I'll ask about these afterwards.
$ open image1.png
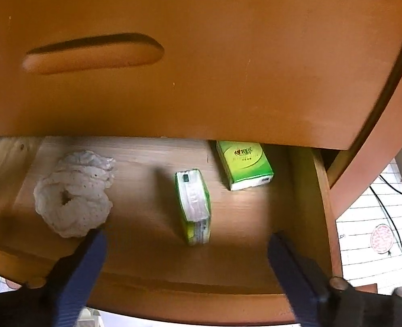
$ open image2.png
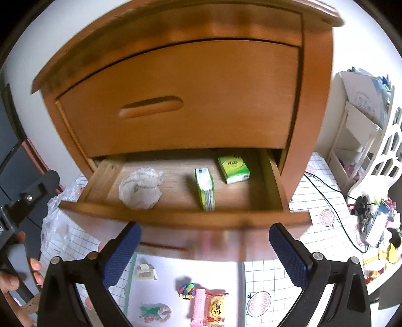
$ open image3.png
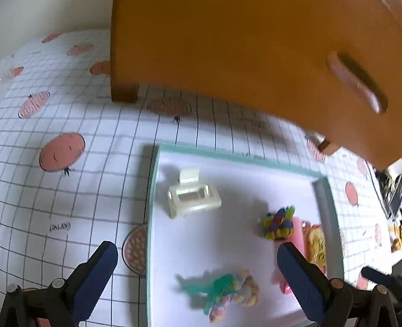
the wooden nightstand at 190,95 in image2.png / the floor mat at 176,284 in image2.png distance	0.396 m
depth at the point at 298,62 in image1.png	0.121 m
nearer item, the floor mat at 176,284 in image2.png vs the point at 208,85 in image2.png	the point at 208,85 in image2.png
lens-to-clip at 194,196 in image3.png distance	0.197 m
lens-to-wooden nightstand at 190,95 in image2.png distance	0.165 m
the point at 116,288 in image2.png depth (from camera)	0.297 m
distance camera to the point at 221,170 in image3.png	0.255 m
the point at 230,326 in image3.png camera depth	0.153 m
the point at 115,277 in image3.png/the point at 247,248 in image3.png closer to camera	the point at 115,277 in image3.png
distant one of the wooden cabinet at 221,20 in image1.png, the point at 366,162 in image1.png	the point at 366,162 in image1.png
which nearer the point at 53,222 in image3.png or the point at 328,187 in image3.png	the point at 53,222 in image3.png
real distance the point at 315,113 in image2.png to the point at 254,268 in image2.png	0.355 m
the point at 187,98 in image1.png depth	0.149 m
